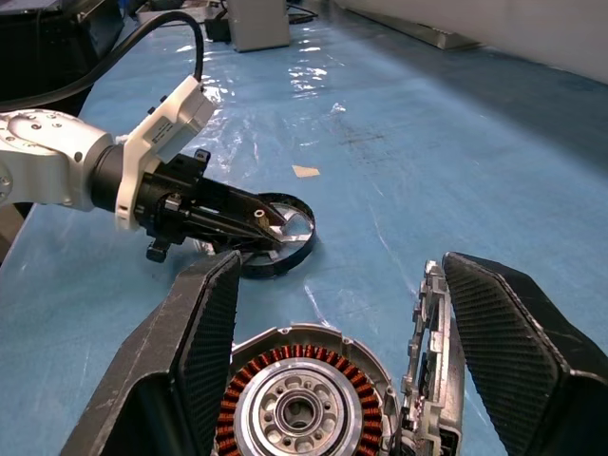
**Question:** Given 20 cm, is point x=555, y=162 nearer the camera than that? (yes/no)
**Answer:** no

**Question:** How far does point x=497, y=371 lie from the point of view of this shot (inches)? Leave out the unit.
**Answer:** 3.0

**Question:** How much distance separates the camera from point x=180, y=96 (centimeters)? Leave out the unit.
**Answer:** 21.9

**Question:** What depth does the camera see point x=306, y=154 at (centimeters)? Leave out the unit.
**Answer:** 43.4

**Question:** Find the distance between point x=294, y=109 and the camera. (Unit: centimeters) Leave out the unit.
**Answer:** 53.7

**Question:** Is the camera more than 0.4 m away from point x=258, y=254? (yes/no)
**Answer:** no

